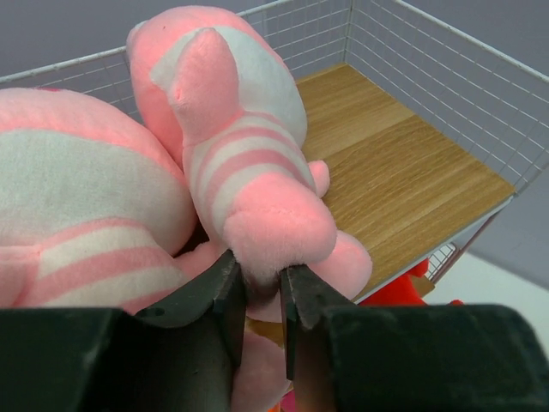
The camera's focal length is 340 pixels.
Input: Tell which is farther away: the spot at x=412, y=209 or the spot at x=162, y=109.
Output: the spot at x=412, y=209
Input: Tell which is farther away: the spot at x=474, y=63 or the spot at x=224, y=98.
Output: the spot at x=474, y=63
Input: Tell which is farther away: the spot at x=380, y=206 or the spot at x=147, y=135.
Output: the spot at x=380, y=206
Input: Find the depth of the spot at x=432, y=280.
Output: 14.0in
